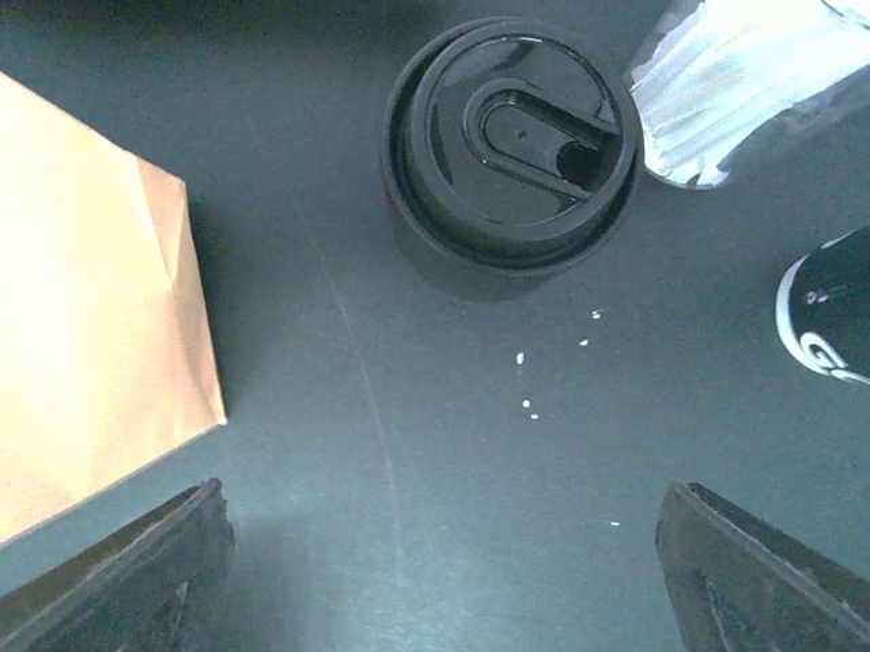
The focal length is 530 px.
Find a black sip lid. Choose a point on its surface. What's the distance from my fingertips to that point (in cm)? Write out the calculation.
Where the fingertips would meet: at (445, 512), depth: about 9.6 cm
Black sip lid: at (514, 139), depth: about 16.7 cm
Ahead = object depth - fingertip depth = 16.7 - 9.6 = 7.1 cm
Right of the fingertips: about 2.4 cm
Down from the fingertips: about -9.3 cm
Total distance = sqrt(ahead^2 + right^2 + down^2) = sqrt(7.1^2 + 2.4^2 + (-9.3)^2) = 11.9 cm
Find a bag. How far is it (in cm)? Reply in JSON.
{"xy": [110, 383], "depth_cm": 15.0}
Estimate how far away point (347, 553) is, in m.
0.238
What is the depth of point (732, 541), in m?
0.072
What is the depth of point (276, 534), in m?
0.238
